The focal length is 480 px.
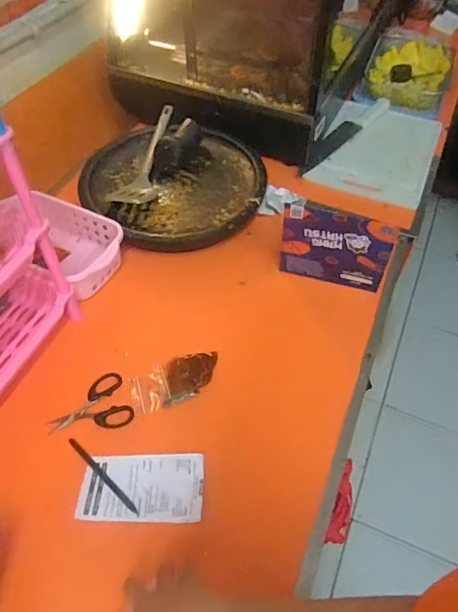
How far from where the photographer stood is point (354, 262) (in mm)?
789

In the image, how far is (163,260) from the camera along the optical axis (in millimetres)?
917

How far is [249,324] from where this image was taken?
81.6 cm

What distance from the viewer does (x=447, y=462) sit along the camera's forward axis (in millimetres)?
1767

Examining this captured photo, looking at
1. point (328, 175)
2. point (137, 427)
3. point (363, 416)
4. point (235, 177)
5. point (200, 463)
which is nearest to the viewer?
point (200, 463)

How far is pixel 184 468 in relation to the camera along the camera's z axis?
0.625 metres

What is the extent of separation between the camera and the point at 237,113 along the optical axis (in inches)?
40.39

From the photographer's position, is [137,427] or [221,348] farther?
[221,348]

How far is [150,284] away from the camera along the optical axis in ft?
2.939

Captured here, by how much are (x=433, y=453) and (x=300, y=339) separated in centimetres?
132.6

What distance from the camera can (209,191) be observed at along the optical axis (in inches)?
38.03

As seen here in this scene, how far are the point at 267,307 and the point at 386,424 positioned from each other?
110.1 cm

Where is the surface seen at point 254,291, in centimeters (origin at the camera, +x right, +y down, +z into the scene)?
(4.7, -2.6, 85.2)

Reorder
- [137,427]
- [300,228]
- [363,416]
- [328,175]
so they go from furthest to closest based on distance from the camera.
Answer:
1. [363,416]
2. [328,175]
3. [300,228]
4. [137,427]

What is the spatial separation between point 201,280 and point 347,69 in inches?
30.91

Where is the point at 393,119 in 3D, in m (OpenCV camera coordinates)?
(0.404, -0.458, 1.153)

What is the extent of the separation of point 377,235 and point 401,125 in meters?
0.577

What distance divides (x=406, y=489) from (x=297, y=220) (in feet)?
4.923

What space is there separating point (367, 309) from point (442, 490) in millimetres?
1422

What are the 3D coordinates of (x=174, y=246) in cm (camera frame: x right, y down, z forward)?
(-10.5, -11.7, 93.7)

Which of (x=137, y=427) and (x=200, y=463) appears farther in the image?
(x=137, y=427)

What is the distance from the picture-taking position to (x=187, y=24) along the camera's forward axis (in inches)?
37.80
